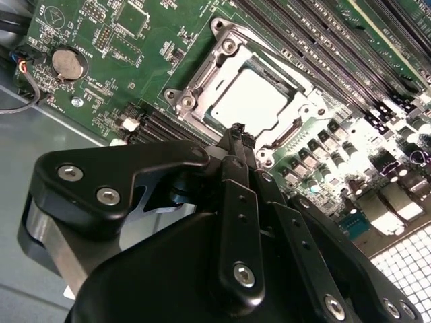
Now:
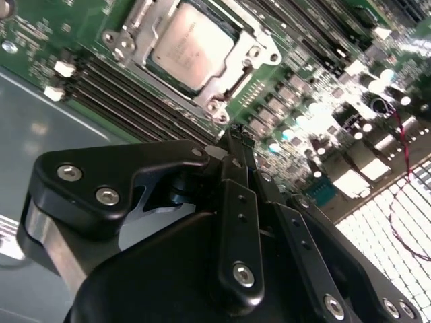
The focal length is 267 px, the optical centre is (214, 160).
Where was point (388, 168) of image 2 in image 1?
[422, 209]
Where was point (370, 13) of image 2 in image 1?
[417, 84]
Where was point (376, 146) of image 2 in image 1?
[410, 188]
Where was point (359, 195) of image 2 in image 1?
[394, 232]
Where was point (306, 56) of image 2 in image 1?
[350, 111]
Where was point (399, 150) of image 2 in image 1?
[430, 192]
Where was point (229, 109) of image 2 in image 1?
[276, 155]
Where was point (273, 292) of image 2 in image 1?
on the gripper
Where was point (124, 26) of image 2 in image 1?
[187, 87]
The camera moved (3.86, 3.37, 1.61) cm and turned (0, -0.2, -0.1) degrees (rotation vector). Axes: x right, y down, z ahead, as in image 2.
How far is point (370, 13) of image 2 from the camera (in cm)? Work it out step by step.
Match in image 1: (417, 84)
Lens distortion: small
With the camera's turn undone = (417, 84) rotated by (0, 0.2, 0.1) degrees = (419, 84)
Shift in y = 84 - 13 = 71 px
Pixels from centre = 84 - 160 = -76 px
Depth = (focal length * move down - pixels from centre * move ahead) / shift = (267 * 3.37 - (-76) * 1.61) / 71 = (899.79 - (-122.36)) / 71 = 1022.15 / 71 = 14.4 cm
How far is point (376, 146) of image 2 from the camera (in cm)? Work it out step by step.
Match in image 1: (410, 188)
Lens distortion: small
With the camera's turn undone = (410, 188) rotated by (0, 0.2, 0.1) degrees = (411, 188)
Shift in y = 188 - 146 = 42 px
Pixels from centre = 188 - 160 = 28 px
Depth = (focal length * move down - pixels from centre * move ahead) / shift = (267 * 3.37 - 28 * 1.61) / 42 = (899.79 - 45.08) / 42 = 854.71 / 42 = 20.4 cm
